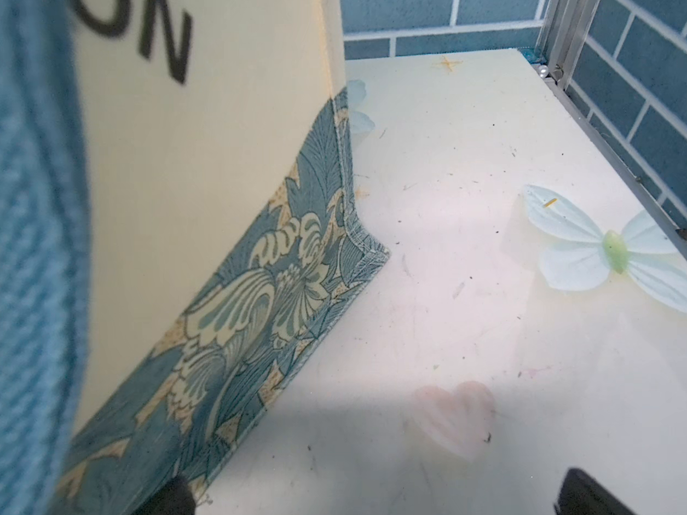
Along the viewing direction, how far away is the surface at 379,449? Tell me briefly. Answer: About 15.3 cm.
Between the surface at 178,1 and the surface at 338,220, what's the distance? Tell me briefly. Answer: Close to 12.1 cm.
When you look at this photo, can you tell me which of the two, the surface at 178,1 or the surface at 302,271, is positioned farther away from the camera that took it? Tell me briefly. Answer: The surface at 302,271 is more distant.
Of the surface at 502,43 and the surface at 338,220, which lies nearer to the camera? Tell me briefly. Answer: The surface at 338,220 sits closer.
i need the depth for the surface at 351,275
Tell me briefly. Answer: Close to 20.8 cm.
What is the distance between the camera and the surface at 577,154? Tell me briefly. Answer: I'd estimate 28.4 cm.
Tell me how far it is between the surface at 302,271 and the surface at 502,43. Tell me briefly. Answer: My estimate is 34.8 cm.
